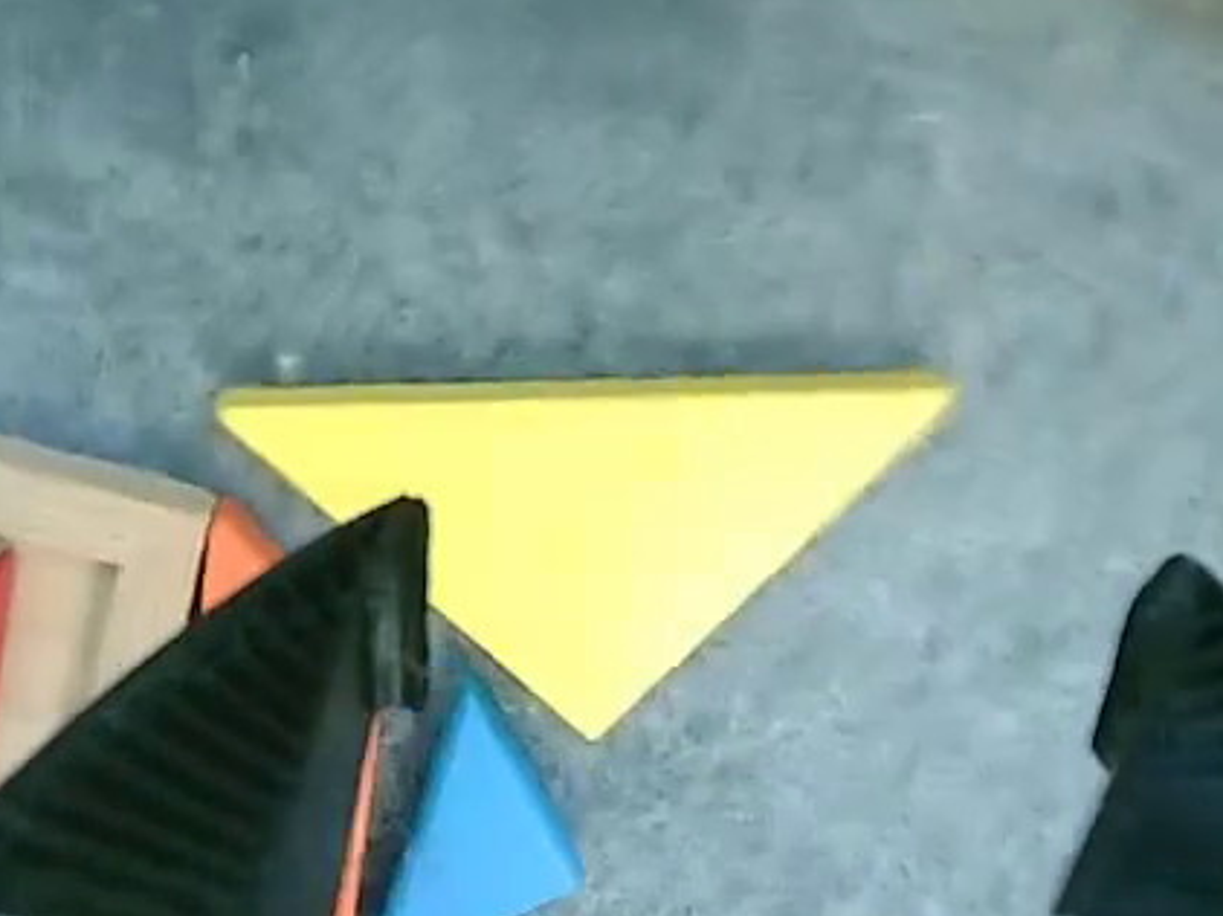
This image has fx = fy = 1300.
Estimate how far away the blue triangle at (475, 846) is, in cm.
18.8
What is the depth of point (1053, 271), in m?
0.18
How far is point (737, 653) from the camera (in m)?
0.19
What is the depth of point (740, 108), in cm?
17.2
